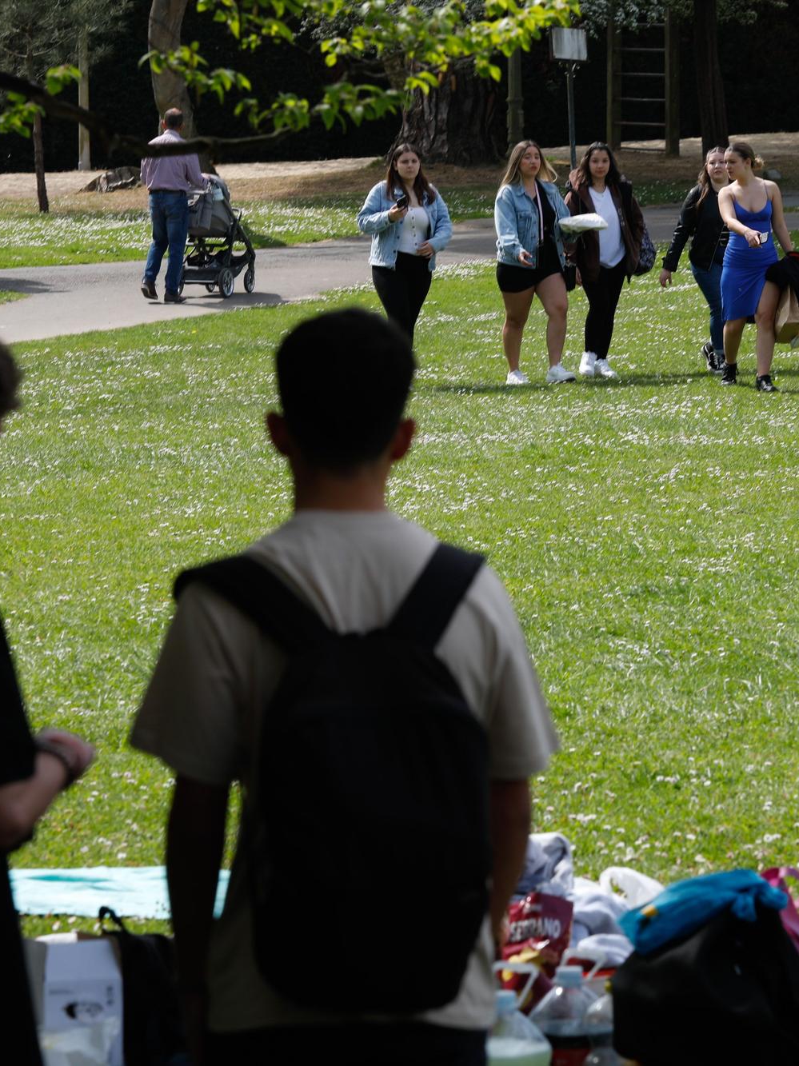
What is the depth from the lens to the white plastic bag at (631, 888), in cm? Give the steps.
Edge pixels: (607, 867), (651, 900)
Physical span across the view ≈ 15.2 cm
Span in the image = sqrt((651 - 607)^2 + (900 - 867)^2) = 55 px
Focal length ≈ 3630 px
Depth = focal length * physical span / span in the image = 3630 * 15.2 / 55 = 1003.2 cm
